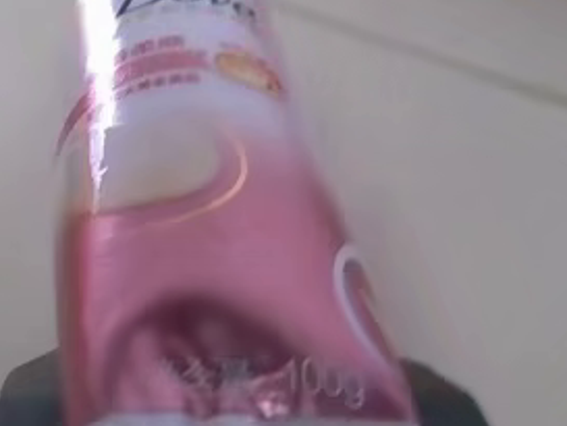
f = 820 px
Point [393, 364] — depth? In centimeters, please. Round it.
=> 7 cm
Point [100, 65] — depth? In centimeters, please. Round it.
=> 11 cm
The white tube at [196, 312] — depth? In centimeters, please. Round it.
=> 7 cm
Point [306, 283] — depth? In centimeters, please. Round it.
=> 7 cm
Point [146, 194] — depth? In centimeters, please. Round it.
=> 8 cm
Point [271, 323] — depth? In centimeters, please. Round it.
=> 7 cm
